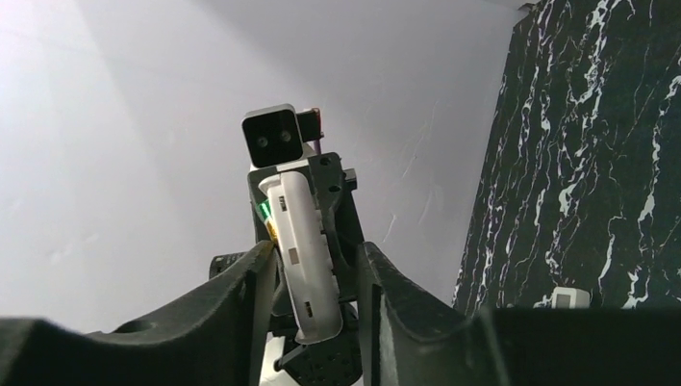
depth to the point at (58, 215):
0.720 m
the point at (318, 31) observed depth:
0.779 m
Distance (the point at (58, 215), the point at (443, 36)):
0.779 m
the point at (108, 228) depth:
0.730 m
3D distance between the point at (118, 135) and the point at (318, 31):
0.407 m
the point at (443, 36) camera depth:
0.810 m
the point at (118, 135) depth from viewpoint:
0.733 m
